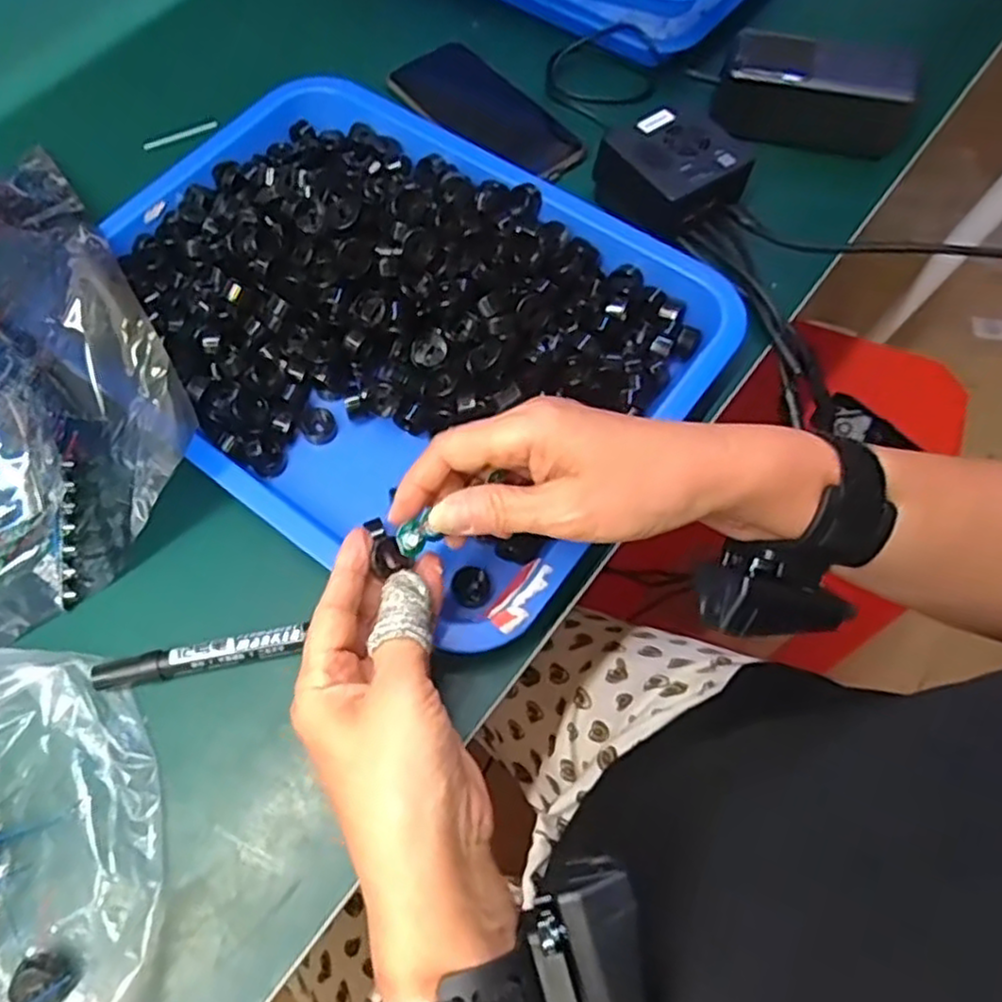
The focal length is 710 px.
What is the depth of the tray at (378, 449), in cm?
44.4
